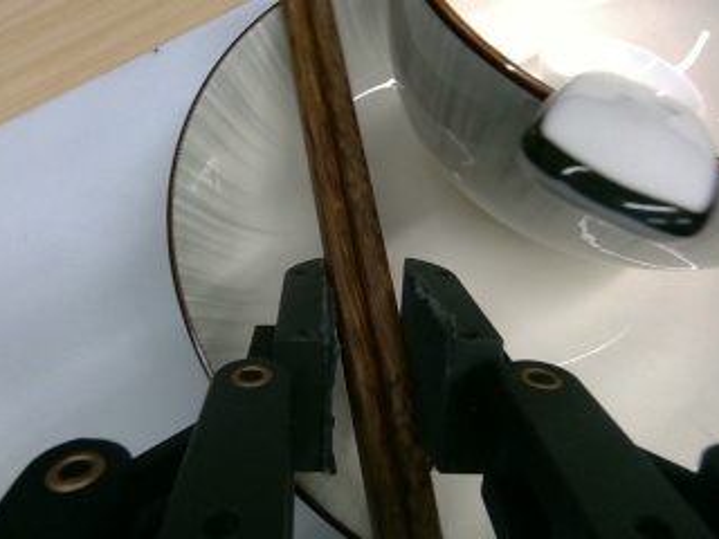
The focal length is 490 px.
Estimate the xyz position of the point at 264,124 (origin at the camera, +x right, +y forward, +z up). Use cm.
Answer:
(-2.7, 13.6, 4.1)

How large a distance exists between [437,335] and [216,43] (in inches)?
5.77

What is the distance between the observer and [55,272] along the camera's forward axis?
13.3 cm

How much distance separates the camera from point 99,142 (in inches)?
5.96

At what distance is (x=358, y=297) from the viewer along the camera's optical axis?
0.090 metres

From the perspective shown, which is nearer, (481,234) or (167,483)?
(167,483)

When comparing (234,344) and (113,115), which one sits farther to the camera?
(113,115)

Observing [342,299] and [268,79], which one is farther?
[268,79]

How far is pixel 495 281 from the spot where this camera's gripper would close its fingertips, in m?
0.041

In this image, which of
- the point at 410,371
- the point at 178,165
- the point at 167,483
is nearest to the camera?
the point at 167,483

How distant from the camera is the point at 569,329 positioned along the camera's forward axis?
0.131 m

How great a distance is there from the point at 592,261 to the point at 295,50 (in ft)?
0.317

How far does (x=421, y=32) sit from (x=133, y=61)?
0.126 metres

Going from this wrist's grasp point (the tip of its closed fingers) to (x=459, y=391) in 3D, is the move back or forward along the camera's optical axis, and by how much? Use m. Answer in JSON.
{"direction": "back", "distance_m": 0.041}

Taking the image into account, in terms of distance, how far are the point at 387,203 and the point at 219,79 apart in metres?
0.057

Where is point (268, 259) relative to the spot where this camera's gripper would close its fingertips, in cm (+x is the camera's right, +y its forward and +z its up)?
(-2.5, 1.4, 1.0)

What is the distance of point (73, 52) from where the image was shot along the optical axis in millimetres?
194

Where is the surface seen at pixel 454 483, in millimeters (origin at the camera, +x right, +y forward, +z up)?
(18, 92, -40)

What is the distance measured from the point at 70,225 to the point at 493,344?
0.127m

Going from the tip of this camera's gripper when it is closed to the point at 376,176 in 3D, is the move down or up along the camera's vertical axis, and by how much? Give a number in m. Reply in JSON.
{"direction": "up", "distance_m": 0.035}

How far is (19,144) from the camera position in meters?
0.149

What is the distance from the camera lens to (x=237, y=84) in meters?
0.129

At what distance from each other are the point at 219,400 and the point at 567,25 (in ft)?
0.443

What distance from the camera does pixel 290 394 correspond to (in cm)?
6.4

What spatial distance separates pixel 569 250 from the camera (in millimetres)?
109

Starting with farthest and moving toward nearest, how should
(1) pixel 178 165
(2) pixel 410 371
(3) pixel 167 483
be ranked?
(1) pixel 178 165 → (2) pixel 410 371 → (3) pixel 167 483

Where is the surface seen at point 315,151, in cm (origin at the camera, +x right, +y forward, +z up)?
(-0.9, 10.1, 2.4)
